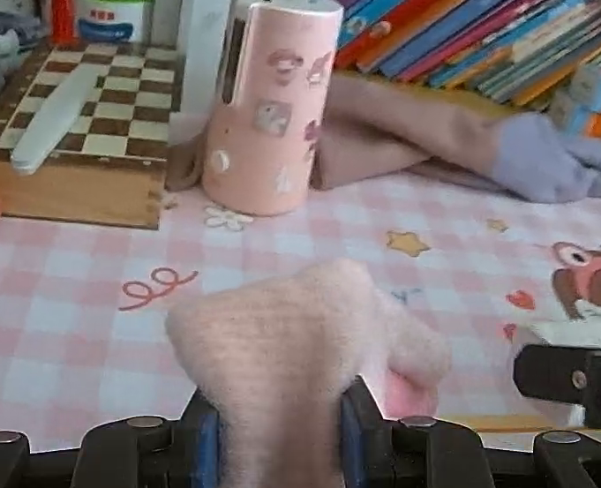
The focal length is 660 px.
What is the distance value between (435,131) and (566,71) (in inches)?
9.54

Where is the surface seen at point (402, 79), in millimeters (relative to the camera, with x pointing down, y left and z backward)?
(-186, -116, -726)

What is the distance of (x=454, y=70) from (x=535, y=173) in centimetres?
17.5

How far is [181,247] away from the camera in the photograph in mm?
452

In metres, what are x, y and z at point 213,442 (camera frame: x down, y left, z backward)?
(0.034, 0.015, -0.110)

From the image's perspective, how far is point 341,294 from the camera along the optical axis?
0.448 ft

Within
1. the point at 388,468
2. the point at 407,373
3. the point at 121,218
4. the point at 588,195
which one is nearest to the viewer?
the point at 388,468

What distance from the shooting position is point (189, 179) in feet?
1.700

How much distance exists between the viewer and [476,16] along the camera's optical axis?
0.688 metres

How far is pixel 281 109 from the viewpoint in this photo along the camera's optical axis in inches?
18.08

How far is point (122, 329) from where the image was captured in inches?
14.73

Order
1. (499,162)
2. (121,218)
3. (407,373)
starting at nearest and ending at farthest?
(407,373), (121,218), (499,162)

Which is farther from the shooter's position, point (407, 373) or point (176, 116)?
point (176, 116)

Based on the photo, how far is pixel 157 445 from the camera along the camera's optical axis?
3.80 inches

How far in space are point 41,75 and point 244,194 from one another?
223 millimetres

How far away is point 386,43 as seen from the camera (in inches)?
27.54

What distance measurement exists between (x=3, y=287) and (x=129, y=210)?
0.108 meters

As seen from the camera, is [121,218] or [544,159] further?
[544,159]

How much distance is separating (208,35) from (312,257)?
257 millimetres

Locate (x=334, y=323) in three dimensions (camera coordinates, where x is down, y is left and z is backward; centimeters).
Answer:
(1.6, -0.7, -13.2)

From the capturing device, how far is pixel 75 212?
17.42 inches

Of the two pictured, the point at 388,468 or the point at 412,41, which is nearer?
the point at 388,468

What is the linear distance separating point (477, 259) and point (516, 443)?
0.191m
